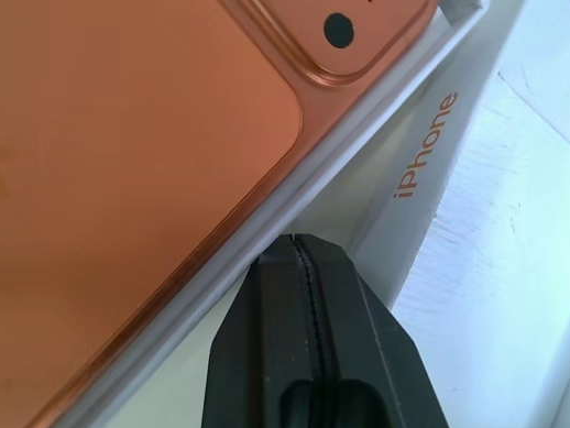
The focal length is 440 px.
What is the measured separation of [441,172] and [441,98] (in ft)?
0.065

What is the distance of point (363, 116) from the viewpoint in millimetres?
89

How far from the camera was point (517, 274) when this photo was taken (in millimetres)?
118

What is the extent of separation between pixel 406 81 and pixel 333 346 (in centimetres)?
5.8

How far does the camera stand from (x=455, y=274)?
0.352 ft

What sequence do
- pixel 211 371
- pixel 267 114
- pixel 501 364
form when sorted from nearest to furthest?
pixel 211 371 < pixel 267 114 < pixel 501 364

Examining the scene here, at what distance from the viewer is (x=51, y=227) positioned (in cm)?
7.1

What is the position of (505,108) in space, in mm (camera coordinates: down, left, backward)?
(-28, -58, -117)

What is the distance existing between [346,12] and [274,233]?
4.7cm

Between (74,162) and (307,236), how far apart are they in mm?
46

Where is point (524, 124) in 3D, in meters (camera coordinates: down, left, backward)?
(-0.024, -0.064, -0.120)

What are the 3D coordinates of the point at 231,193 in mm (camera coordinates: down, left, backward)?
(-4, 10, -79)

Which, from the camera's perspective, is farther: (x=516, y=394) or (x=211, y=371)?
(x=516, y=394)

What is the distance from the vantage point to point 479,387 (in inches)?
4.28

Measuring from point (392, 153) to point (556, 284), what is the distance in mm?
62

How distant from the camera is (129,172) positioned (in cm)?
7.8

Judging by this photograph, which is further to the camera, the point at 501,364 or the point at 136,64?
the point at 501,364

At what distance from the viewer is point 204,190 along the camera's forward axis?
77 mm

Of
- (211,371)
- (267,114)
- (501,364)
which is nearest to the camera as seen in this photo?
(211,371)

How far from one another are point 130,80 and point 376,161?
2.32 inches

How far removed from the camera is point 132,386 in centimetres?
7.3

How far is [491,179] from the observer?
114mm

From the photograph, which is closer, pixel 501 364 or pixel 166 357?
pixel 166 357
